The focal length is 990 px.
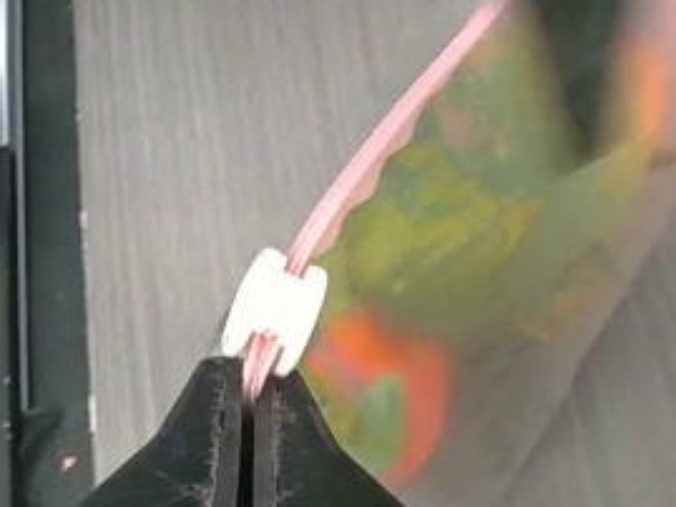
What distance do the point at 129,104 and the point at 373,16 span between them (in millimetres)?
139

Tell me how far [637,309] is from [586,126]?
1.180 feet

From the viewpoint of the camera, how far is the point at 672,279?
0.463 m

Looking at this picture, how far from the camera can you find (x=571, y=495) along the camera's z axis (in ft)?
1.428

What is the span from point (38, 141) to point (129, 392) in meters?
0.157

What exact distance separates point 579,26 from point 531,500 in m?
0.357

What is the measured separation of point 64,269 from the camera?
507 millimetres

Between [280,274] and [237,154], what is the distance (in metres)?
0.385

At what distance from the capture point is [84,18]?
0.552 meters

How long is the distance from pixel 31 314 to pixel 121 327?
54mm

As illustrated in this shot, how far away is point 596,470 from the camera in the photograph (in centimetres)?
43.8

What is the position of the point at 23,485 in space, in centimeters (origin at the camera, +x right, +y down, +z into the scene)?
(-15.4, 11.4, 47.1)

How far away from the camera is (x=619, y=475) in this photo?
436mm

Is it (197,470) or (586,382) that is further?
(586,382)

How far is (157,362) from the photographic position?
0.478m

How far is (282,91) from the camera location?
52.0 cm

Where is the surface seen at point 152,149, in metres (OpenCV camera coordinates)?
(-0.099, -0.055, 0.518)

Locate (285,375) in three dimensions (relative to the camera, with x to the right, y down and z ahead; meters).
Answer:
(-0.007, 0.016, 0.131)

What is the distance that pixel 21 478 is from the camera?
0.471m
